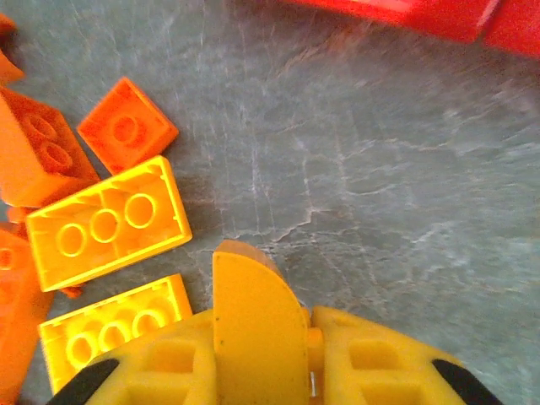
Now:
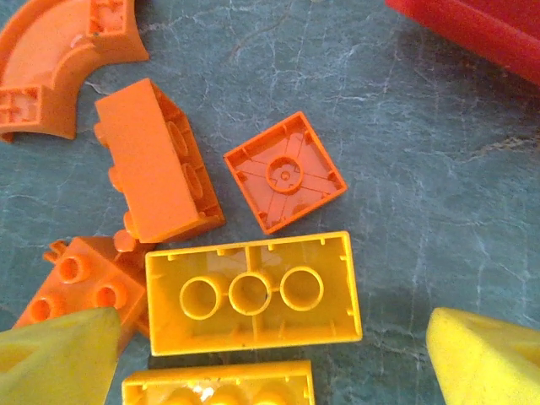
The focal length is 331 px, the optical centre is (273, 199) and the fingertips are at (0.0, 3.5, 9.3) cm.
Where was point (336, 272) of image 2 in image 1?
[162, 191]
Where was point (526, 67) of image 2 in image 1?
out of view
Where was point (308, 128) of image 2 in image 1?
[132, 89]
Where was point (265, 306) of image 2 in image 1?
[117, 232]
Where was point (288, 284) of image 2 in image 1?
[130, 210]
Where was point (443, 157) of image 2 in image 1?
[256, 81]
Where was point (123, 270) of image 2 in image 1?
[19, 236]
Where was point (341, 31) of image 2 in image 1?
[160, 6]
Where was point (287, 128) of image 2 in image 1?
[119, 94]
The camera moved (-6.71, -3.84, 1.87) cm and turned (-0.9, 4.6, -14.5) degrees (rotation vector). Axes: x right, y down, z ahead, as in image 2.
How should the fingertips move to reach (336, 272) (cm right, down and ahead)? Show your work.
Match in image 1: (162, 191)
Lens distortion: small
Corrected for the turn = (162, 191) rotated by (0.9, -4.6, 14.5) degrees = (138, 154)
Disparity in x = 138 - 336 = -198 px
Pixels from centre = 138 - 273 = -135 px
Depth = (focal length * move right - pixels from centre * move ahead) / disparity = (331 * (-6.71) - (-135) * 1.87) / (-198) = (-2221.01 - (-252.45)) / (-198) = -1968.56 / (-198) = 9.9 cm
Right of the camera = (x - centre x) * depth / focal length = (336 - 273) * 9.9 / 331 = 1.9 cm
Down from the camera = (y - centre y) * depth / focal length = (272 - 199) * 9.9 / 331 = 2.2 cm
Offset = (right, down, depth) - fingertips = (1.9, 2.2, 9.9) - (0.0, 3.5, 9.3) = (1.9, -1.3, 0.6) cm
Between the fingers? maybe
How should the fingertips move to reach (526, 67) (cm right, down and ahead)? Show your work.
Match in image 1: out of view, so can't triangulate
Depth by eye ≈ 9.3 cm
Right of the camera = (x - centre x) * depth / focal length = (526 - 273) * 9.3 / 331 = 7.1 cm
Down from the camera = (y - centre y) * depth / focal length = (67 - 199) * 9.3 / 331 = -3.7 cm
Offset = (right, down, depth) - fingertips = (7.1, -3.7, 9.3) - (0.0, 3.5, 9.3) = (7.1, -7.2, 0.0) cm
Between the fingers? no
